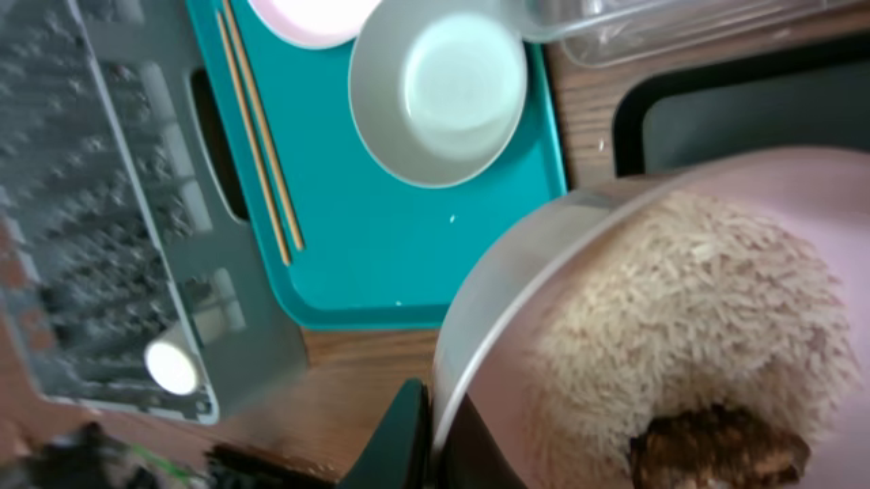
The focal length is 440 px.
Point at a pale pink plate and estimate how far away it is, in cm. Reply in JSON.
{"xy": [316, 25], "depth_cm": 33.5}
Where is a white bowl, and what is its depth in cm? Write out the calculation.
Location: (439, 72)
Edge pixels: (350, 93), (525, 93)
Size in pixels = 525 - 350 = 175 px
Real size ≈ 11.9 cm
Distance = focal length × real size / size in pixels = 440 × 11.9 / 175 = 29.9 cm
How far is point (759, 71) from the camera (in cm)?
21.4
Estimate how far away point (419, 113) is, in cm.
31.6
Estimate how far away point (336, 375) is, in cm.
44.4
